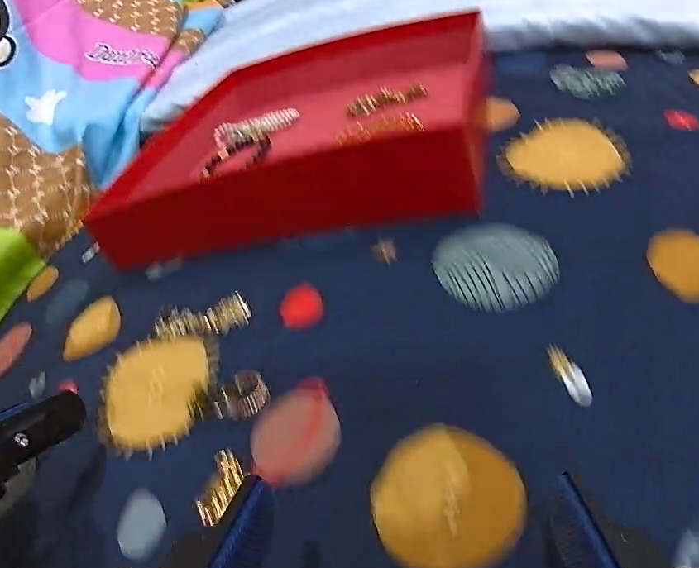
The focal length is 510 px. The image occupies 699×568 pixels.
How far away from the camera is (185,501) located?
6.81 inches

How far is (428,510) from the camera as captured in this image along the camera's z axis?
0.460 feet

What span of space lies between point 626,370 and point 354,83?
0.365m

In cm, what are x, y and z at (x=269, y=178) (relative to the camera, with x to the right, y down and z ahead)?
(-4.0, -5.2, 24.5)

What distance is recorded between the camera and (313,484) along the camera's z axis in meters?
0.161

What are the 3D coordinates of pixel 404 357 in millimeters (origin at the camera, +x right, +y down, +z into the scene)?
(20, 27, 187)

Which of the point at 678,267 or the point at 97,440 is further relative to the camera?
the point at 97,440

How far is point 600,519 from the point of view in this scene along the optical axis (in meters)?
0.081

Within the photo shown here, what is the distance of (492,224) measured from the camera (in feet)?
0.743

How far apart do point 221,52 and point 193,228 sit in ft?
1.370

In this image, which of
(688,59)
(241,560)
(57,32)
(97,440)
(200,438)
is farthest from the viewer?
(57,32)

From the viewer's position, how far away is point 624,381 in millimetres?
147

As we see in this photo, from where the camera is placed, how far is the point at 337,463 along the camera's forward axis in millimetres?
164

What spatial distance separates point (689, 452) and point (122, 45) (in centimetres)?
77.2

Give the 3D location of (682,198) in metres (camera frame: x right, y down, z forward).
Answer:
(0.153, -0.045, 0.202)

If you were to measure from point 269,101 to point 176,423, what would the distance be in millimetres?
350

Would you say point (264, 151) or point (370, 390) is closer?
point (370, 390)

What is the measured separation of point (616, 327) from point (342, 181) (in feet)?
0.450

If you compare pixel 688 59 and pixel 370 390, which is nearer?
pixel 370 390

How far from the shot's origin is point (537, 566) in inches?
4.55

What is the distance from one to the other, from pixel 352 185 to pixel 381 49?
9.32 inches

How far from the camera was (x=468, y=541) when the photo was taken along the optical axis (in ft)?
0.422

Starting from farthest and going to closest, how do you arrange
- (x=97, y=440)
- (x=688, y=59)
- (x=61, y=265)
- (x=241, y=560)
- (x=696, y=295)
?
(x=61, y=265) > (x=688, y=59) > (x=97, y=440) > (x=696, y=295) > (x=241, y=560)
